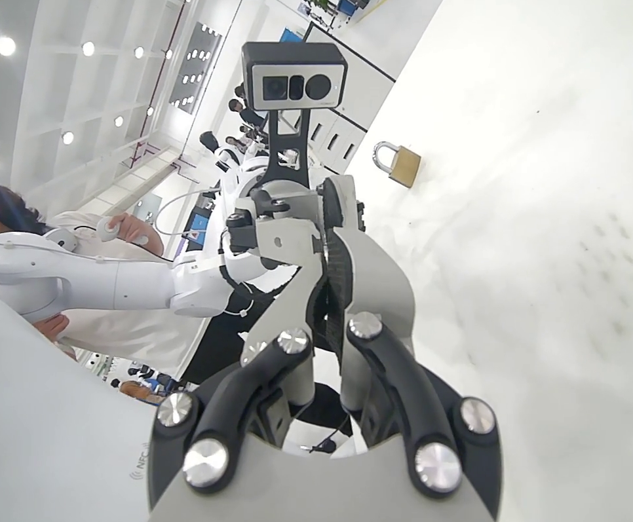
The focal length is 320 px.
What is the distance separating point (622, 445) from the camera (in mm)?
125

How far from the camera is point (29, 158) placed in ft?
11.71

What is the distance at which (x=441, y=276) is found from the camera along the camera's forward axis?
0.27 metres

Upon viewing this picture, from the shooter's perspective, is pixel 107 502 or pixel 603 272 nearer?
pixel 603 272

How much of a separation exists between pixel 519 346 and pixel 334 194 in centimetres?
14.3

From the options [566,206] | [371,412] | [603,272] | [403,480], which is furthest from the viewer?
[566,206]

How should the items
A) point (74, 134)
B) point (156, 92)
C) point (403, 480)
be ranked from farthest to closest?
1. point (156, 92)
2. point (74, 134)
3. point (403, 480)

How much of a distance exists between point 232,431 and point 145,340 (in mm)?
1017

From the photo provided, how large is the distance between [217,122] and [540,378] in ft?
21.47

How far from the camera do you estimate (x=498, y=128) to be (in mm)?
278

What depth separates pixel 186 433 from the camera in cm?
6.7

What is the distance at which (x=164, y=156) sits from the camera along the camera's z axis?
570.1 cm

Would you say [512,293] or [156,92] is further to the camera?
[156,92]

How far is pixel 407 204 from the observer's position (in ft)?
1.23

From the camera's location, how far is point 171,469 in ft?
0.20

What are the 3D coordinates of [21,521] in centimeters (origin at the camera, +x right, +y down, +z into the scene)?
(-26.8, 23.8, 24.9)

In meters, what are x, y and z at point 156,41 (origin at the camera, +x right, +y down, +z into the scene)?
(-2.742, -3.779, 5.002)

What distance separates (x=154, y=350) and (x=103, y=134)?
536.3cm

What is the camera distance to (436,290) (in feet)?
0.89

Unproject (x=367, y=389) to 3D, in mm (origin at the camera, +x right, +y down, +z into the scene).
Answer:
(15, 36, 88)

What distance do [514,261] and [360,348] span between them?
0.583 feet

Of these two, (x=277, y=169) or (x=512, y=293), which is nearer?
(x=512, y=293)

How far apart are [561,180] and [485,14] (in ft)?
1.03
